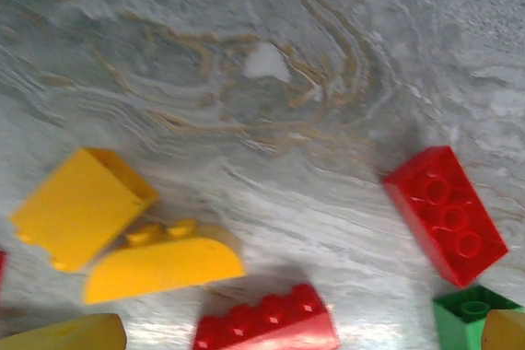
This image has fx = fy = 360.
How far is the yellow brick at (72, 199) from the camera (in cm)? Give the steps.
True span ≈ 3.3 cm
Endpoints: (50, 175), (112, 240)
Span in the image = √((112 − 50)² + (240 − 175)²) = 90 px
Distance from the camera = focal length × true span / span in the image = 360 × 3.3 / 90 = 13.2 cm
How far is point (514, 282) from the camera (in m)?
0.208
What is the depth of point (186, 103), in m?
0.168
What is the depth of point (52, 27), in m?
0.156
